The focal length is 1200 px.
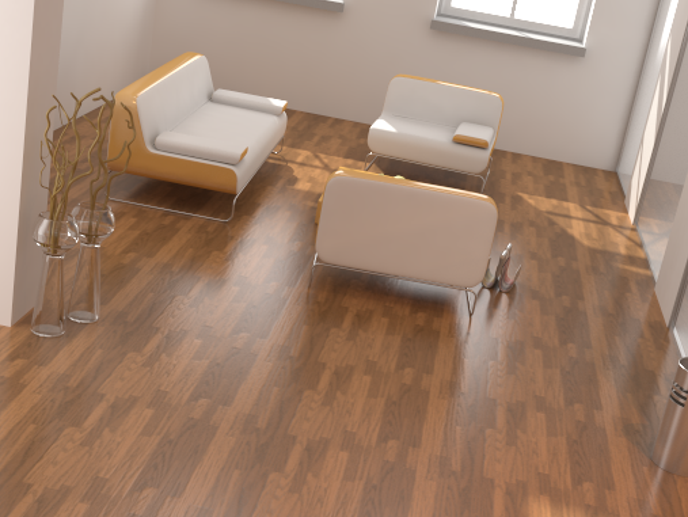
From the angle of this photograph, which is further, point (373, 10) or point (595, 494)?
point (373, 10)

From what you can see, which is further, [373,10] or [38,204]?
[373,10]

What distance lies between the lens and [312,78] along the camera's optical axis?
35.6 ft

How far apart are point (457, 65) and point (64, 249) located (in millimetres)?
6134

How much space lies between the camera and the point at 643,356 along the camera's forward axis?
6377 millimetres

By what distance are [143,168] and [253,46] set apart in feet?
12.5

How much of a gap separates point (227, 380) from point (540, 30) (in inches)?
258

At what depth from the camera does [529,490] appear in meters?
4.69

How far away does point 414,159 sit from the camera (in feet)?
29.6

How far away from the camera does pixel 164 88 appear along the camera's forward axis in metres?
7.82

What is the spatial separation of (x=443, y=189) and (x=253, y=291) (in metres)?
1.12

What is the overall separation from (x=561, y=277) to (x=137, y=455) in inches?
148

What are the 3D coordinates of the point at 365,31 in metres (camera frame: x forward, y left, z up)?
(10.68, -0.19, 1.97)

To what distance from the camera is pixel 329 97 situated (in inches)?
428

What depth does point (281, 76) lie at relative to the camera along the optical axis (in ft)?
35.7

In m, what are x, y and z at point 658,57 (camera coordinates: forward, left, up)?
(9.70, -2.48, 1.58)

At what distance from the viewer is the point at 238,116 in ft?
28.1

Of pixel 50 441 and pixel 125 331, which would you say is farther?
pixel 125 331

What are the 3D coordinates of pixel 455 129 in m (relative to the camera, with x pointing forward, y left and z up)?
(9.46, -0.86, 1.00)

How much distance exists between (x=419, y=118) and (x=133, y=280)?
396cm

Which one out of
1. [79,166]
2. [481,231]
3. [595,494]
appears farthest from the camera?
[79,166]

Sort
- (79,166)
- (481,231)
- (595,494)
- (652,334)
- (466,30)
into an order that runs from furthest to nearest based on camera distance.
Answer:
(466,30)
(79,166)
(652,334)
(481,231)
(595,494)

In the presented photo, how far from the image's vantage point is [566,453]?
5.07 meters
